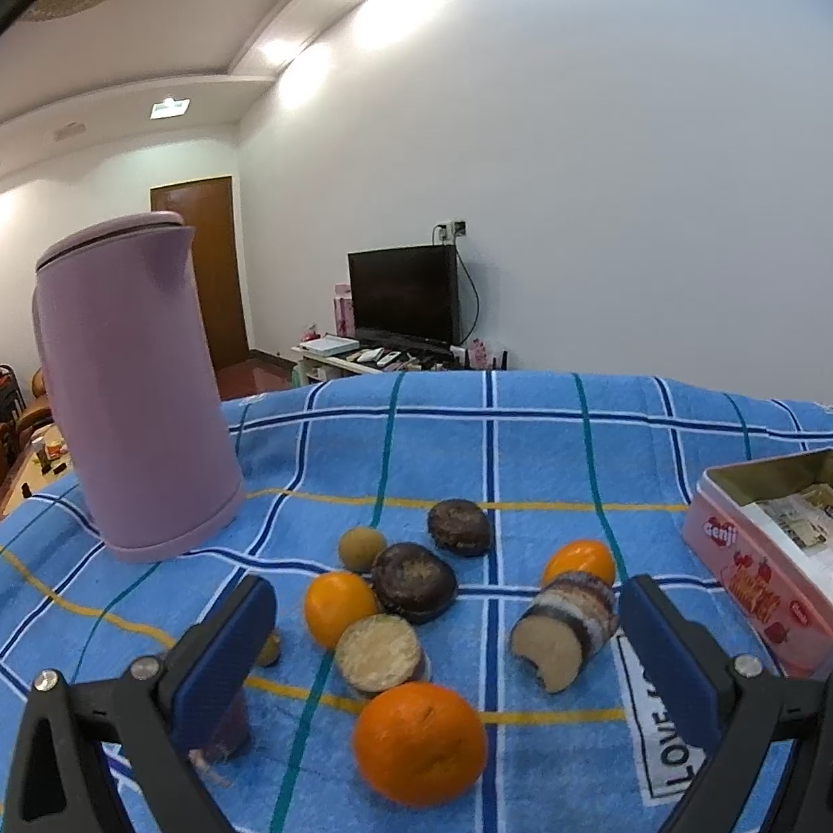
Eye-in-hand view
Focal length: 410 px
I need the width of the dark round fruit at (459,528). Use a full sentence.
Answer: The estimated width of the dark round fruit at (459,528) is 3.8 centimetres.
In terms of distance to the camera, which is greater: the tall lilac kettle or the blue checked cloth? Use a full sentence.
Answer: Checking the tall lilac kettle against the blue checked cloth, the farther from the camera turns out to be the tall lilac kettle.
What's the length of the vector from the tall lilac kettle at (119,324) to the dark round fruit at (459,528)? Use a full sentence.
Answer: The straight-line distance between the tall lilac kettle at (119,324) and the dark round fruit at (459,528) is 24.4 centimetres.
